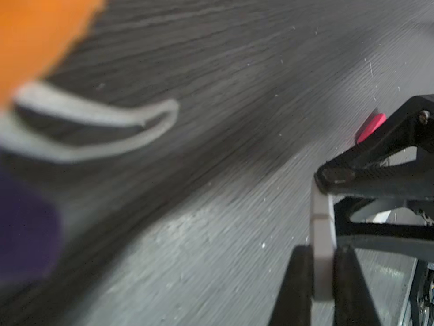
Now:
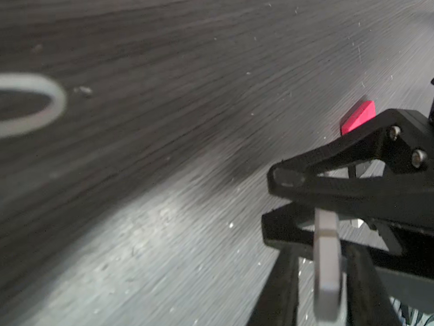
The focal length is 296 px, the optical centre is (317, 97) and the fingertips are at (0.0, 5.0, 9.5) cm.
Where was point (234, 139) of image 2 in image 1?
[265, 161]
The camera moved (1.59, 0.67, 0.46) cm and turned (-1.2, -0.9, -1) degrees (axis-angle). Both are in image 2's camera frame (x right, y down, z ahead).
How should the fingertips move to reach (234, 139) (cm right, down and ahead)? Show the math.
Match in image 1: (265, 161)
Lens distortion: small
Corrected for the turn = (265, 161) rotated by (1.2, 0.9, 1) degrees = (269, 154)
Parallax in x = 269 - 234 = 35 px
Pixels from centre = 269 - 317 = -48 px
Depth = (focal length × move right - pixels from centre × move ahead) / parallax = (296 × 1.59 - (-48) × 0.46) / 35 = (470.64 - (-22.08)) / 35 = 492.72 / 35 = 14.1 cm
Right of the camera = (x - centre x) × depth / focal length = (234 - 317) × 14.1 / 296 = -4.0 cm
Down from the camera = (y - centre y) × depth / focal length = (139 - 97) × 14.1 / 296 = 2.0 cm
From the fingertips = (right, down, depth) - fingertips = (-4.0, 2.0, 14.1) - (0.0, 5.0, 9.5) = (-4.0, -3.0, 4.6) cm
Between the fingers? no
